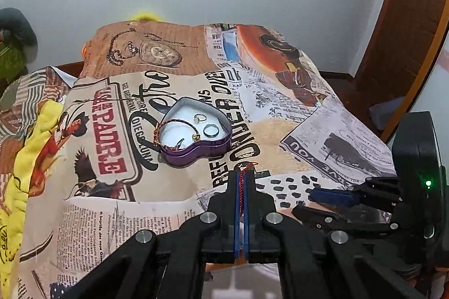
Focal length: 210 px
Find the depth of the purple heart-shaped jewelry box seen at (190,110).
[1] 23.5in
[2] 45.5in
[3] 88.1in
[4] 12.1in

4

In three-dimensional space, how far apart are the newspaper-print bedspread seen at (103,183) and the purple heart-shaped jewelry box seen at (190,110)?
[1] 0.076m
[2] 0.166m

2

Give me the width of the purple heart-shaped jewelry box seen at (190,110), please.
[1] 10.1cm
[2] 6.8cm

1

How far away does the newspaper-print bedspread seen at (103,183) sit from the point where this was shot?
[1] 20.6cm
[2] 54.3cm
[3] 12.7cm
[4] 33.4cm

1

